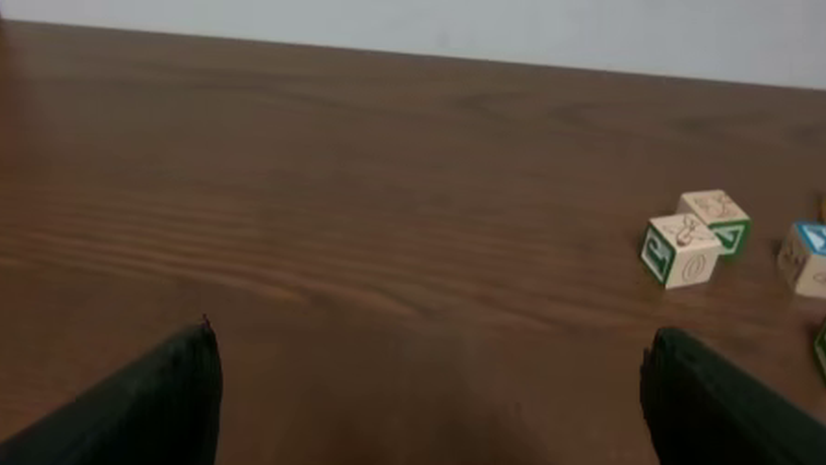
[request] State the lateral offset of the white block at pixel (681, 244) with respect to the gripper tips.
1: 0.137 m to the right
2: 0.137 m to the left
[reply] 1
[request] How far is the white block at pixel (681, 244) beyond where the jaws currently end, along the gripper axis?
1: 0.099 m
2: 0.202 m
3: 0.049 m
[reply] 2
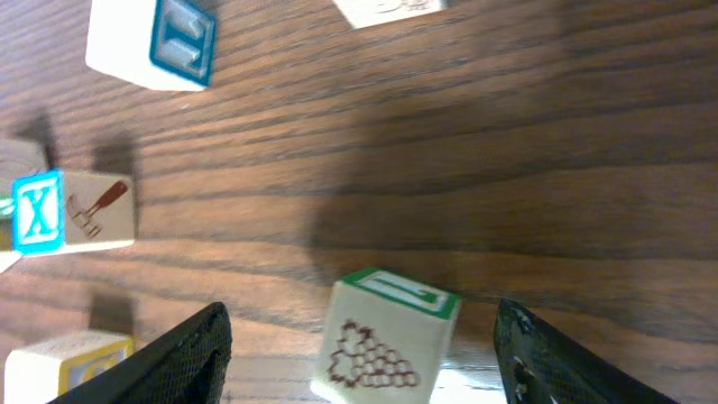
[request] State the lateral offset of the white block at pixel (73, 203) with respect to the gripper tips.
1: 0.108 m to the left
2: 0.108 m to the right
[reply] 1
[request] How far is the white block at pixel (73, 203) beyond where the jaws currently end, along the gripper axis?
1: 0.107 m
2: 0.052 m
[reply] 2
